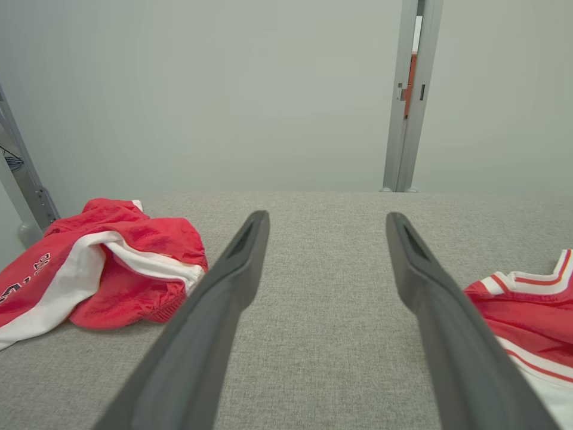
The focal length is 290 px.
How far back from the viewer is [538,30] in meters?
0.529

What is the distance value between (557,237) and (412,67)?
0.468m

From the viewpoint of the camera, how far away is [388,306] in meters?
0.248

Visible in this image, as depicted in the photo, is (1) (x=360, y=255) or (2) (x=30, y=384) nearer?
(2) (x=30, y=384)

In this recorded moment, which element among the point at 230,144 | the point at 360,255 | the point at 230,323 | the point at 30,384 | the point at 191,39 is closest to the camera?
the point at 230,323

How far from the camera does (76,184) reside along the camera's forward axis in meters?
0.859

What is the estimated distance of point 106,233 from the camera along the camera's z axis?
23.4 cm

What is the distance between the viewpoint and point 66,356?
239mm

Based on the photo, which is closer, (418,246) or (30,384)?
(418,246)

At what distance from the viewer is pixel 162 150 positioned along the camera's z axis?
776 mm

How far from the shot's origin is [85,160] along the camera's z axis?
0.816 meters

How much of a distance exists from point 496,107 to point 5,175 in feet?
3.526

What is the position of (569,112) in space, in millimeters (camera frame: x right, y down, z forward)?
(668, -242, 597)

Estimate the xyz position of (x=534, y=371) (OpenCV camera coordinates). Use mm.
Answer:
(170, 108, 181)

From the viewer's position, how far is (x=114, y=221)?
371 mm

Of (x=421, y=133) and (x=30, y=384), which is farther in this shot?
(x=421, y=133)

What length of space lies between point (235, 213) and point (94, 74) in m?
0.574

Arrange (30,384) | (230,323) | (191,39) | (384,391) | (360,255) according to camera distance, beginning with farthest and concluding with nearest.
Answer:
(191,39), (360,255), (30,384), (384,391), (230,323)

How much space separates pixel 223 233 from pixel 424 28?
587 mm

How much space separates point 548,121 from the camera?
0.613m

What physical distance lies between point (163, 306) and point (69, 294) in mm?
86

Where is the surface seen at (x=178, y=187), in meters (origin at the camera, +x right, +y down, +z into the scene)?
(-0.293, -0.077, 0.825)

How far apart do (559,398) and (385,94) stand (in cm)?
62.0
